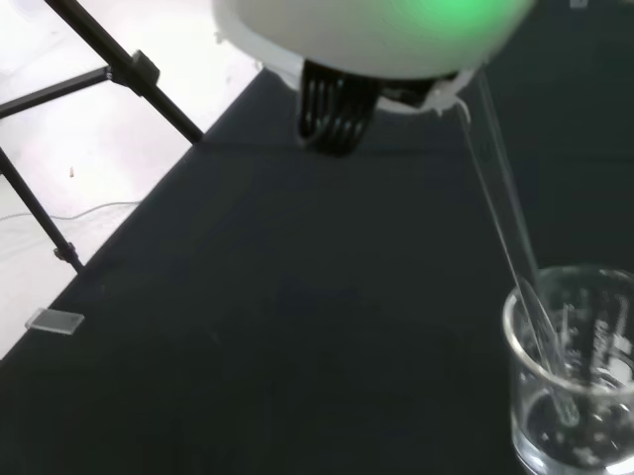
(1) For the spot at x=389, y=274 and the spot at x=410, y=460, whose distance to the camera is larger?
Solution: spot at x=389, y=274
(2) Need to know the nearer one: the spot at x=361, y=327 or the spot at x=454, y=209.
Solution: spot at x=361, y=327
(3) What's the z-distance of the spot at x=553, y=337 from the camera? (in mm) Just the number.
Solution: 292
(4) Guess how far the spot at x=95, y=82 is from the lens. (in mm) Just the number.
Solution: 612
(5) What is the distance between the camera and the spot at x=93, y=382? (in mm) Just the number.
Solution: 411
